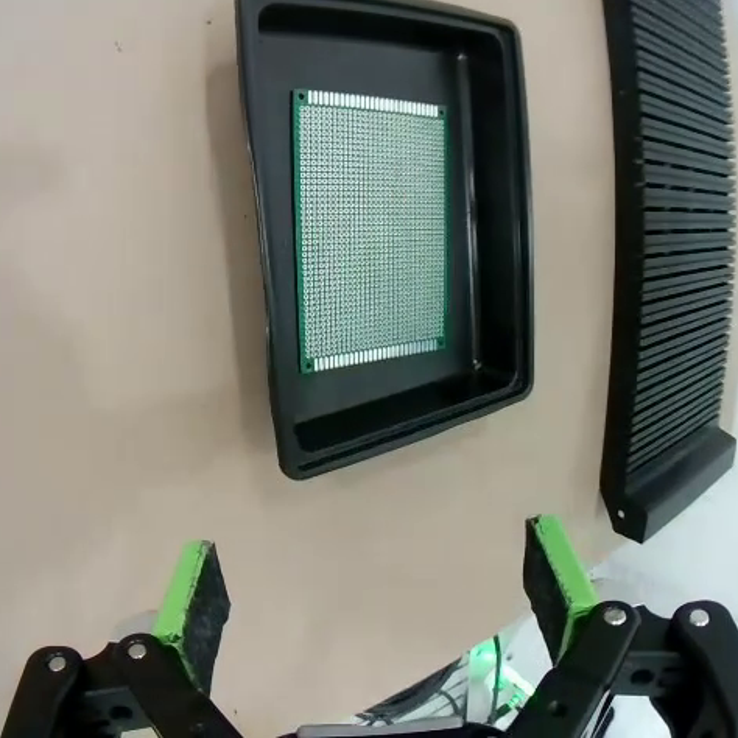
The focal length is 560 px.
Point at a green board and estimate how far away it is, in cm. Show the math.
Pixel: (372, 224)
Edges: (368, 96), (375, 359)
Size in pixels = √((375 − 368)² + (359 − 96)²) = 263 px
Physical size ≈ 11.9 cm
Depth = focal length × physical size / size in pixels = 560 × 11.9 / 263 = 25.3 cm
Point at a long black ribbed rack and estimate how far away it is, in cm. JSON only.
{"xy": [665, 449], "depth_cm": 41.3}
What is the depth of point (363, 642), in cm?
29.6
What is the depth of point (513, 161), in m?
0.247
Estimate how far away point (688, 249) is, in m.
0.377
